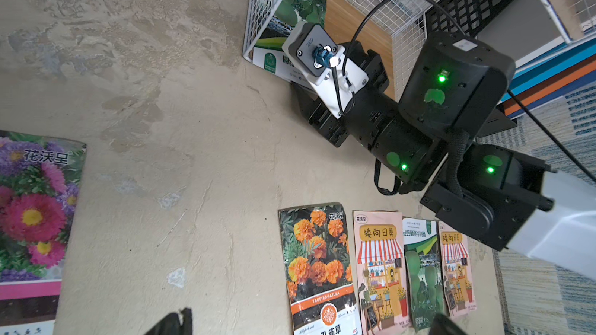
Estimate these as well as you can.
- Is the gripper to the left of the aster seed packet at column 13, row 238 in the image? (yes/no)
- no
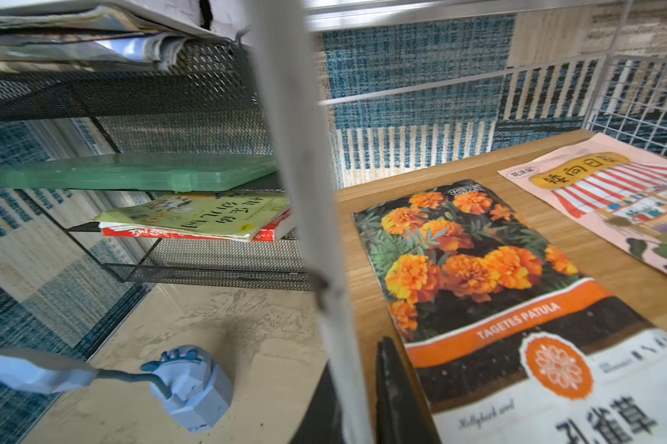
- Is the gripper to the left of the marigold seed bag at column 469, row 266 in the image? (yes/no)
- yes
